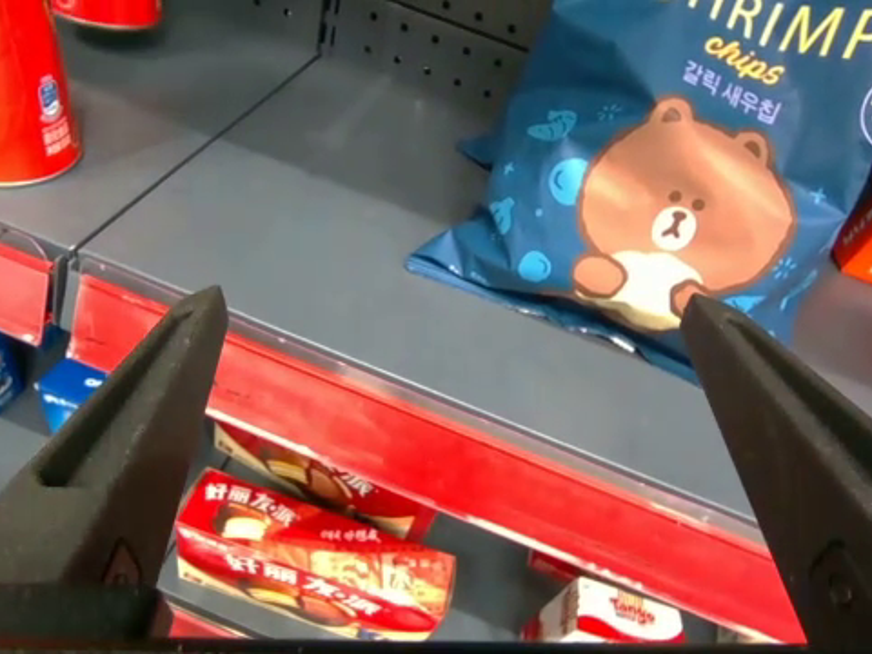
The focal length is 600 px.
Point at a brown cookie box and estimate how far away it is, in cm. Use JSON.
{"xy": [304, 475], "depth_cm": 62.1}
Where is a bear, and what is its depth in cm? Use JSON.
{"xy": [683, 202], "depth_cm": 27.0}
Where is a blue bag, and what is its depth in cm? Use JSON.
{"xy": [680, 148], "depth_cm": 26.1}
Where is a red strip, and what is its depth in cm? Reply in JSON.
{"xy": [449, 465], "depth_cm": 26.1}
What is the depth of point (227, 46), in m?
0.447
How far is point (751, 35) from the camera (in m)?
0.255
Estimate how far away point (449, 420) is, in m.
0.257
